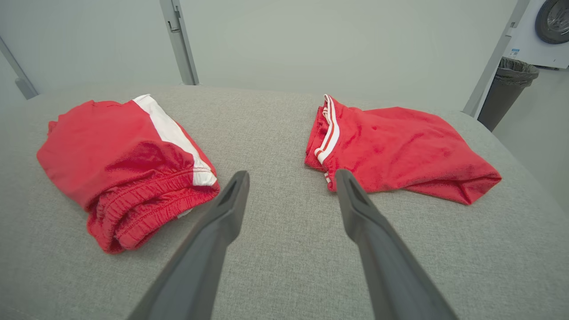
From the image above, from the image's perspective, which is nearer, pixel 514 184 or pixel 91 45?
pixel 514 184

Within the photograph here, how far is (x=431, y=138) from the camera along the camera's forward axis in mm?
277

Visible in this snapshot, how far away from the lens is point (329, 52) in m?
0.644

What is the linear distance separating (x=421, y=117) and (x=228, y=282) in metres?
0.333

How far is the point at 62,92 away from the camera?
49.1 cm

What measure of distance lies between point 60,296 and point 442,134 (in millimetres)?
455

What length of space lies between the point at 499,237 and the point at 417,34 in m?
0.564

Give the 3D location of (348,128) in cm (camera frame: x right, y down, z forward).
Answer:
(8.7, -4.1, 29.6)

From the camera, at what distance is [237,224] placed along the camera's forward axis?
0.085m

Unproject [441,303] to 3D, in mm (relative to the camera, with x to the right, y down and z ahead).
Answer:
(38, 35, 51)

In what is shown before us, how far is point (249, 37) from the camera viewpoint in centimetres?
67.0

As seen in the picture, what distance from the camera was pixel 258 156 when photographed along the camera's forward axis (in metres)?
0.277

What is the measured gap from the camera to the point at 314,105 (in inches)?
15.33

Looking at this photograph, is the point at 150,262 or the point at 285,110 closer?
the point at 150,262

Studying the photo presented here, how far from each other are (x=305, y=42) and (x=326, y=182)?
543mm

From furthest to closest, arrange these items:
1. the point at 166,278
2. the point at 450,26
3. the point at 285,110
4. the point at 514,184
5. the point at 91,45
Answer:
1. the point at 91,45
2. the point at 450,26
3. the point at 285,110
4. the point at 514,184
5. the point at 166,278

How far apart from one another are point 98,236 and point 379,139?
1.009 ft

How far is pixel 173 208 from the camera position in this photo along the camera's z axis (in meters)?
0.193

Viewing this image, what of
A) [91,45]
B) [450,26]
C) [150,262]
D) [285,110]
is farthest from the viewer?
[91,45]

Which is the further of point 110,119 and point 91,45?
point 91,45

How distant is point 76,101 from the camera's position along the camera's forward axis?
434 mm

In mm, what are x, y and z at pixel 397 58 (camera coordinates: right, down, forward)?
(321, -282, 612)

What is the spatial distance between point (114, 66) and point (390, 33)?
0.998 meters
